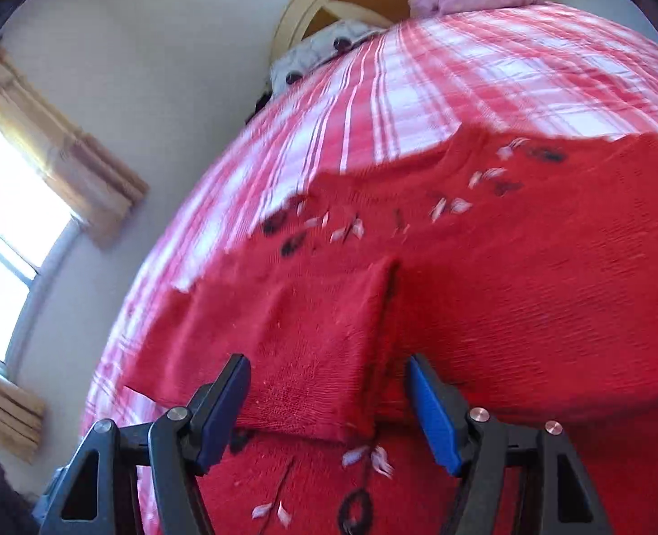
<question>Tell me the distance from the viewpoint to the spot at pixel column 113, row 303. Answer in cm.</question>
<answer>It's 109.2 cm away.</answer>
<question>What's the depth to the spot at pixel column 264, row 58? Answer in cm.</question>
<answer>Estimated at 140.5 cm.</answer>
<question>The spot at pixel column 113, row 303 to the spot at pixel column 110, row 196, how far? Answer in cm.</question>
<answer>Around 53.7 cm.</answer>
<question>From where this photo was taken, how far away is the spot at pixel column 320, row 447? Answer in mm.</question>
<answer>That's 115 mm.</answer>
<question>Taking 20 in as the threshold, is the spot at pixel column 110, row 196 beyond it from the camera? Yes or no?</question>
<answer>Yes.</answer>
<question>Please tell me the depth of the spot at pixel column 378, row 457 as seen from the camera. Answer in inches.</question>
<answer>Its depth is about 3.9 in.</answer>
